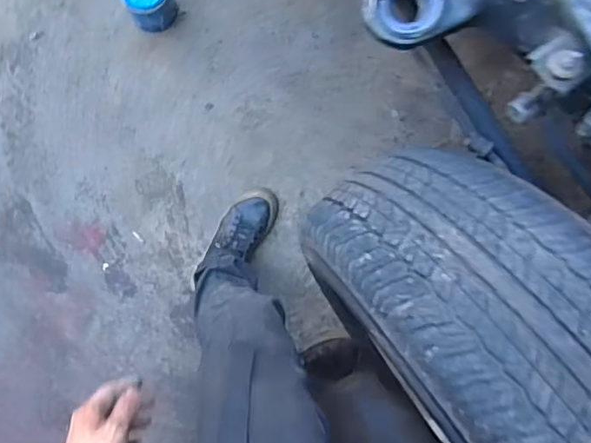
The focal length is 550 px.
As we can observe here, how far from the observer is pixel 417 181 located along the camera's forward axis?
2.493 feet

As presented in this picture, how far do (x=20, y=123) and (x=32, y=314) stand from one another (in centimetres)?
47.6

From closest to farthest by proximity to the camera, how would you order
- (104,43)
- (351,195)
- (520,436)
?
(520,436) → (351,195) → (104,43)

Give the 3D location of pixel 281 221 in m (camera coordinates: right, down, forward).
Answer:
(-0.041, -0.002, 1.329)

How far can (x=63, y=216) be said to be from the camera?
1.27 meters

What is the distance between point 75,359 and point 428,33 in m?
1.05

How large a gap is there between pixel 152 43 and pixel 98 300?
0.64 m

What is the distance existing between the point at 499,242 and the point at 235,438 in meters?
0.35

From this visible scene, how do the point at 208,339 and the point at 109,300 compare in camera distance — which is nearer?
the point at 208,339

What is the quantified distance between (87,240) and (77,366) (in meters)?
0.30

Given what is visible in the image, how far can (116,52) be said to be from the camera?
128.1cm

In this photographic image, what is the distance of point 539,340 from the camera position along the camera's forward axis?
613mm

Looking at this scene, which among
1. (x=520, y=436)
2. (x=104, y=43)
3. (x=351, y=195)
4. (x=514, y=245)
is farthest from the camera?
(x=104, y=43)

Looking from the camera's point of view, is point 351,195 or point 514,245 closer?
point 514,245

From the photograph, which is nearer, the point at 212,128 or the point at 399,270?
the point at 399,270

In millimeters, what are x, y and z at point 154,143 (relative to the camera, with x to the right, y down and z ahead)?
(-341, -188, 1286)

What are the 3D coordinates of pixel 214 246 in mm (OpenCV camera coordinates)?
(-188, 56, 1251)

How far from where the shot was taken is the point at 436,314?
25.35 inches

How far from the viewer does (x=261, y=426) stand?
1.921 ft

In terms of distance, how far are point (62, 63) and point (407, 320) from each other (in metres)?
1.05

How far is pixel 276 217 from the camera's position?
132.1 centimetres

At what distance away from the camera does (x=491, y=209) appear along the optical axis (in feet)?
2.28

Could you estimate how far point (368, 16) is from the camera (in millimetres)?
721
